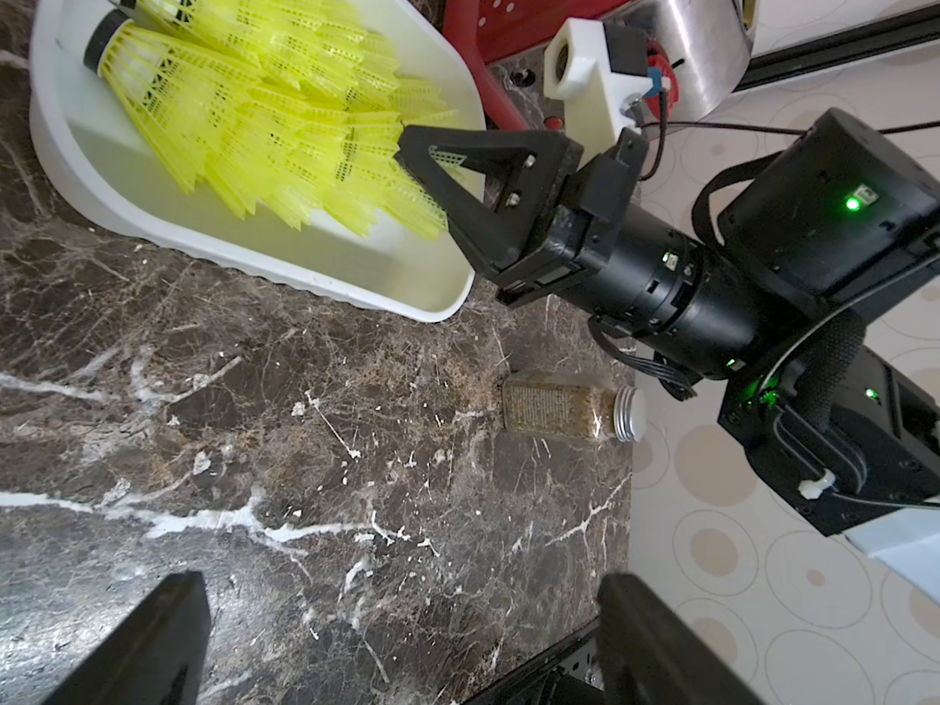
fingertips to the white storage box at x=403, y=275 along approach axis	0.27 m.
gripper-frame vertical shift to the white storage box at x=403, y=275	0.05 m down.
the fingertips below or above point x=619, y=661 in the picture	Above.
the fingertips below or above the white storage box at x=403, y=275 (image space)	Below.
